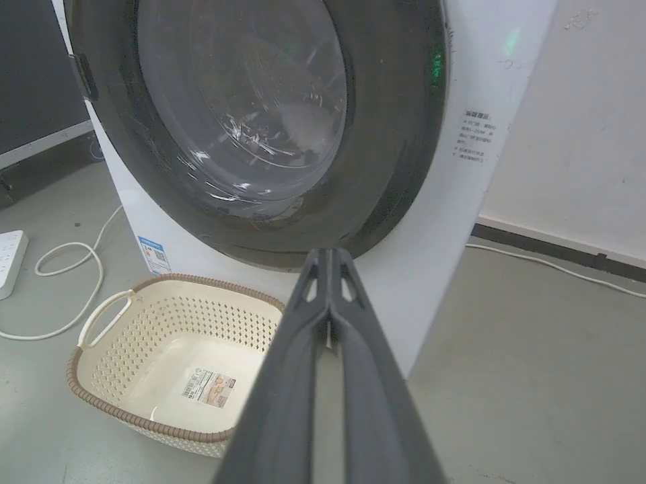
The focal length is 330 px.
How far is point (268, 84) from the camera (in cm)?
41.3
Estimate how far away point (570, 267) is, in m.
0.848
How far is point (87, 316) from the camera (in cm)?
69.6
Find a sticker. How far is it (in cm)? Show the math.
Pixel: (210, 385)
Opposite edges: (188, 380), (230, 394)
Span in pixels = √((230 − 188)² + (394 − 380)²) = 44 px
Actual span ≈ 8.2 cm
Depth = focal length × actual span ÷ span in pixels = 330 × 8.2 ÷ 44 = 61.5 cm
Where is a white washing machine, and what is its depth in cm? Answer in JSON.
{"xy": [303, 118], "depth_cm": 41.7}
